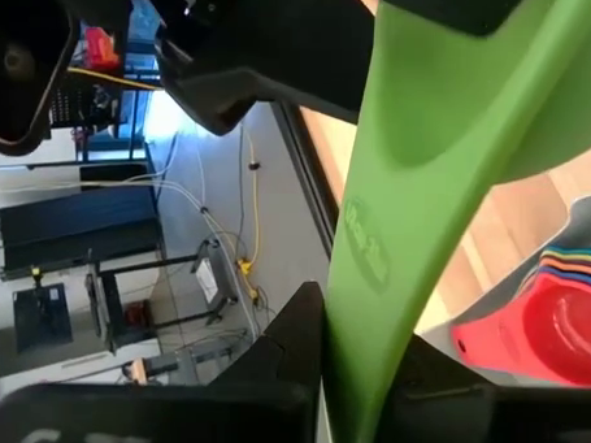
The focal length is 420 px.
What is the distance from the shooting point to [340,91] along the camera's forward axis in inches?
4.58

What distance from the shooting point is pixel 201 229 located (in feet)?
12.16

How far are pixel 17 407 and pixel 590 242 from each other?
0.29 metres

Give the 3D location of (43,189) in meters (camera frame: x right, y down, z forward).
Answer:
(-2.732, -0.351, 4.438)

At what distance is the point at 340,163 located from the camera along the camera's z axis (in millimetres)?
508

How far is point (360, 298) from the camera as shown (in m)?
0.07

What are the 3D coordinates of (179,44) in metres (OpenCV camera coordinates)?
(-0.037, -0.056, 0.132)

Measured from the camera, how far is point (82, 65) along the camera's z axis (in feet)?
6.92

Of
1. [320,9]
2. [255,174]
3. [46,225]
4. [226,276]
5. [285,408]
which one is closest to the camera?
[285,408]

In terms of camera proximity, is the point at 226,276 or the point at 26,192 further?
the point at 26,192

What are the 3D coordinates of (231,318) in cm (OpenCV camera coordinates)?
(-51.9, 78.8, 338.2)

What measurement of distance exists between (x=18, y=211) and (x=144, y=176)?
1.32m

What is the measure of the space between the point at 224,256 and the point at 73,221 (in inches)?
83.48

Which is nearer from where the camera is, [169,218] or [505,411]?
[505,411]

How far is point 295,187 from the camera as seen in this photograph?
2.30 meters

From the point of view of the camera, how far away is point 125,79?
2226 mm

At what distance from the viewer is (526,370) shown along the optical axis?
0.850 ft

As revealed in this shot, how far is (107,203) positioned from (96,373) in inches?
70.74

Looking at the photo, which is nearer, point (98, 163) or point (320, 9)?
point (320, 9)

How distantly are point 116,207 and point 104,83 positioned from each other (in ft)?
8.80

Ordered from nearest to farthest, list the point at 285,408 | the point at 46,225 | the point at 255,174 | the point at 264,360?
the point at 285,408 → the point at 264,360 → the point at 255,174 → the point at 46,225

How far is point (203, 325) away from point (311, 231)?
5.977ft

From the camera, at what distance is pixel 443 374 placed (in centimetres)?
6.1
